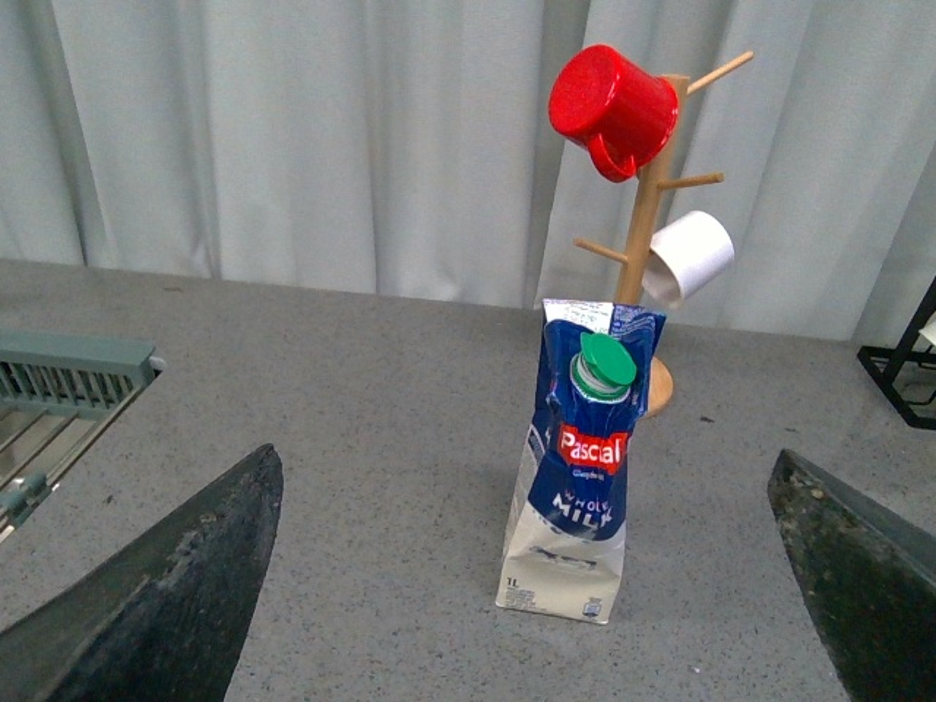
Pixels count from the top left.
Q1. In physical terms, which is narrower: the smooth plastic cap at (609, 361) or the red mug?
A1. smooth plastic cap

Q2. What depth direction, closer to the camera or farther from it, takes the smooth plastic cap at (609, 361) to the cup?
A2. farther

Q3. Considering the gripper fingers open to 7 in, is the cup too wide to fit between them? Return a boolean.
A3. False

Q4. How far should the smooth plastic cap at (609, 361) move left/right, up/down and forward/back, in the camera's frame, to reach where the red mug at (619, 110) is? Report lengths in inches.
A4. right by 1.4 / up by 6.8 / forward by 4.5

Q5. Moving the cup toward the red mug: up or down, as seen in the picture?
A5. up

